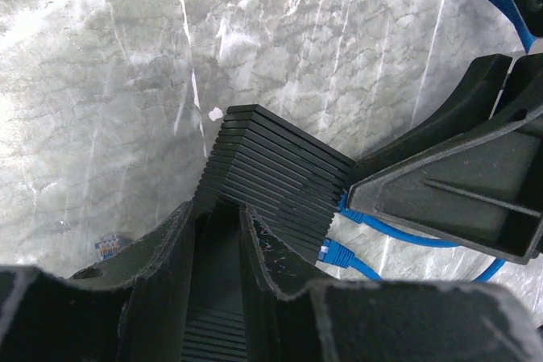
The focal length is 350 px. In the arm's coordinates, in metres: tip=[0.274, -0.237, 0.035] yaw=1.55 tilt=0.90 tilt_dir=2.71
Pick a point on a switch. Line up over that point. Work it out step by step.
Switch: pixel (277, 168)
Where the gripper would land: (216, 211)
Gap right in the picture ~ 0.028 m
Gap up in the picture ~ 0.018 m
Picture right, in the arm's axes = (cos(yaw), sin(yaw)) = (cos(1.55), sin(1.55)) = (0.021, 1.000)
Picture up, in the arm's axes = (-sin(yaw), cos(yaw)) = (-1.000, 0.021)
Move = gap right * picture right + gap up * picture up = 0.028 * (0.021, 1.000) + 0.018 * (-1.000, 0.021) = (-0.017, 0.028) m
New position = tip + move = (0.274, -0.237) + (-0.017, 0.028) = (0.257, -0.209) m
Distance to move = sqrt((-0.017)**2 + 0.028**2) = 0.033 m
Lined up to begin with (within 0.02 m)? 0.033 >= 0.02, so no
